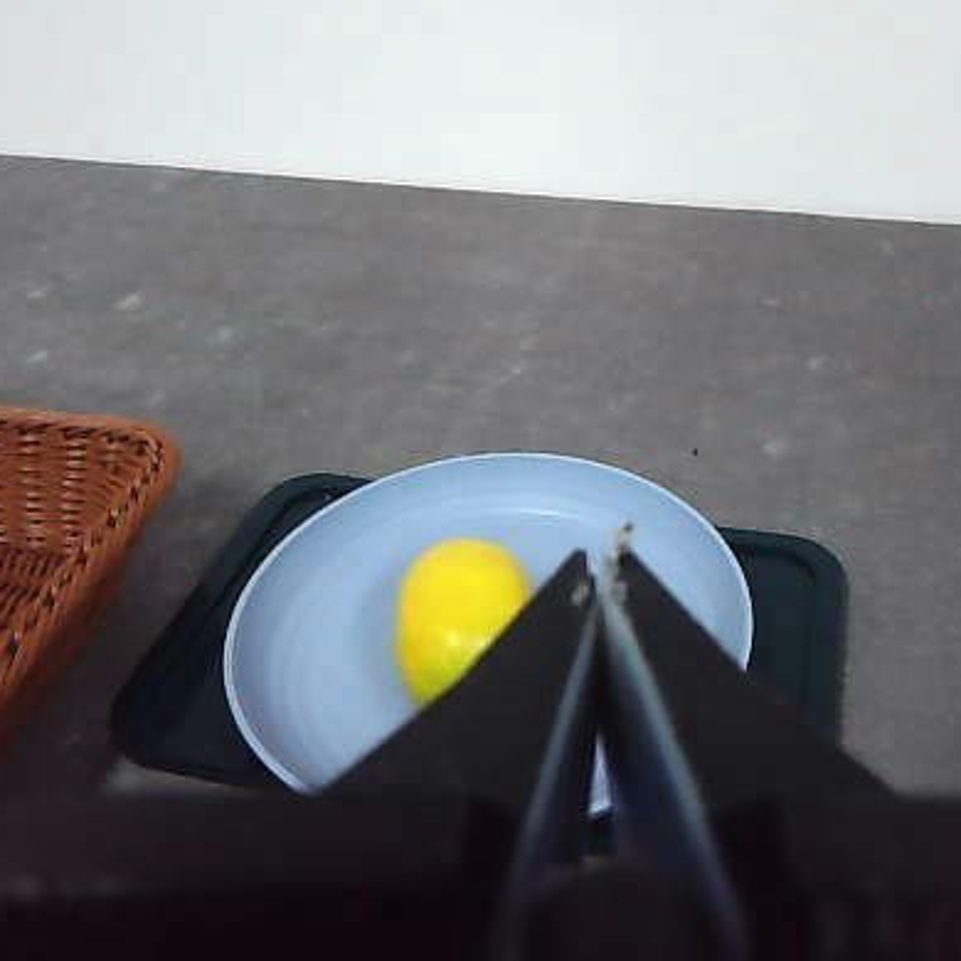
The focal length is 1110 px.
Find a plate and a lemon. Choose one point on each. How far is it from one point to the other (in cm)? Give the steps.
Plate: at (319, 696), depth ≈ 42.1 cm
Lemon: at (462, 592), depth ≈ 39.5 cm
Difference across the image ≈ 7.2 cm
Depth difference = 42.1 − 39.5 = 2.6 cm
Total distance = √(difference across the image² + depth difference²) = √(7.2² + 2.6²) = 7.7 cm
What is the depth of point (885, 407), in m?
0.593
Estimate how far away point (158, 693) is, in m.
0.428
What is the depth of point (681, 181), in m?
0.804
